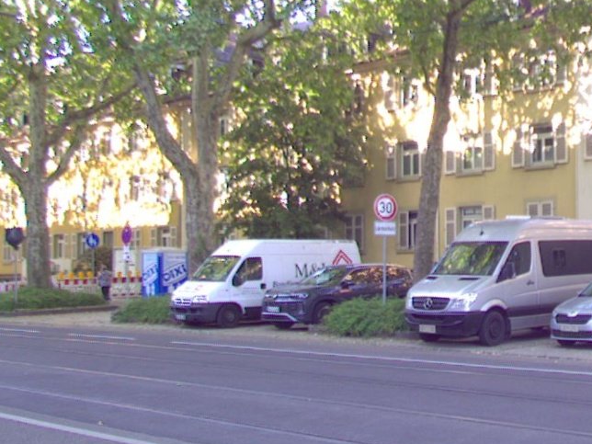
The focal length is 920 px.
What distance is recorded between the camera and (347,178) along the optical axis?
123 feet

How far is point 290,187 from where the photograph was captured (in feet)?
127

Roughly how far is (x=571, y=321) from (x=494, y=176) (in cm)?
1893

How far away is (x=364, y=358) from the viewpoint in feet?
53.0

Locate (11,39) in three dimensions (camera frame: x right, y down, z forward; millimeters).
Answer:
(-9533, -6181, 35498)

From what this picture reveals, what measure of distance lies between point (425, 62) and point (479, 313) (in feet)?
31.2

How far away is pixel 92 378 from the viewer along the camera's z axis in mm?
13680

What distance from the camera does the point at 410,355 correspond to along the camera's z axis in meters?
16.9

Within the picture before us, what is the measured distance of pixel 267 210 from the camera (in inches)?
1532

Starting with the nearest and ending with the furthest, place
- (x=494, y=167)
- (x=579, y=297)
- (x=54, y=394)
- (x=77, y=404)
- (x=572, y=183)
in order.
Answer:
1. (x=77, y=404)
2. (x=54, y=394)
3. (x=579, y=297)
4. (x=572, y=183)
5. (x=494, y=167)

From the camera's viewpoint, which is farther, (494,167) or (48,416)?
(494,167)

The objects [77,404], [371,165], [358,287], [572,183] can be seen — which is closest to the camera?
[77,404]

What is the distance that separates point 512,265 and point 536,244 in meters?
1.25

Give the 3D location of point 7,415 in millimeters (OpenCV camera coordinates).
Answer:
(-2880, 1959, 10470)

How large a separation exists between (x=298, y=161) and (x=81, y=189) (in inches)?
884

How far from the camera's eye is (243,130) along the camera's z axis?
39.5 m

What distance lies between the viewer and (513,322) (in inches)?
722

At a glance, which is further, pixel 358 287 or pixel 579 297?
pixel 358 287

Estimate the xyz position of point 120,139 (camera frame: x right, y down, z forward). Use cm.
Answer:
(-958, -459, 5681)

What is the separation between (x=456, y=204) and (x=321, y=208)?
21.8ft

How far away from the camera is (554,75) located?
32.9m

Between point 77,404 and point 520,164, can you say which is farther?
point 520,164

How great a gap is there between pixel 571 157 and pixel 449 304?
1661 centimetres
